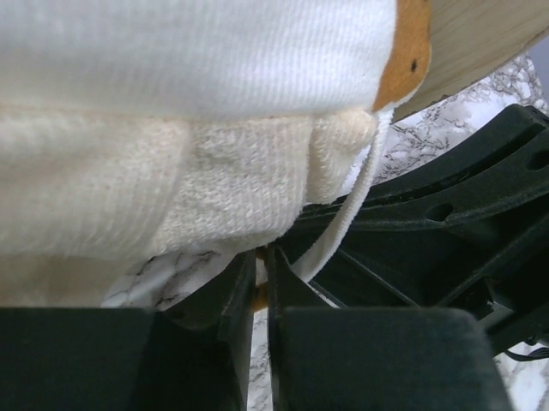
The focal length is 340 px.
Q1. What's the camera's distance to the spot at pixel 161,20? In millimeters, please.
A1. 38 mm

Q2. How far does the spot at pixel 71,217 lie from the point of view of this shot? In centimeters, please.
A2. 4.3 cm

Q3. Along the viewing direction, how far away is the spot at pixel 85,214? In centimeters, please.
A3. 4.5 cm

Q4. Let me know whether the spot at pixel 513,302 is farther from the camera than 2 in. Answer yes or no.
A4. yes

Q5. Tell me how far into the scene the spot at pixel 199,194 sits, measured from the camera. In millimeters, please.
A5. 63 mm

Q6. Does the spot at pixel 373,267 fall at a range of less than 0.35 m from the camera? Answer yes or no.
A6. yes

